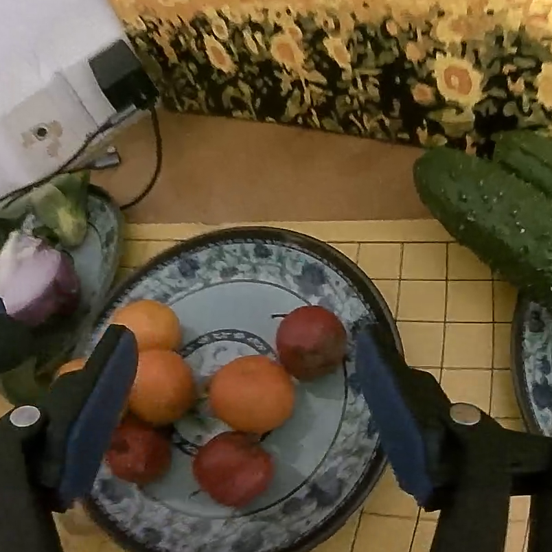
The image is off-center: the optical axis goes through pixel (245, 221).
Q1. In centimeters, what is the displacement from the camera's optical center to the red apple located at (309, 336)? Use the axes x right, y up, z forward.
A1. (2.5, -4.6, 16.3)

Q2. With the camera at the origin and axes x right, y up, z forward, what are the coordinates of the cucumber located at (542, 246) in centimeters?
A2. (10.8, -0.9, 12.8)

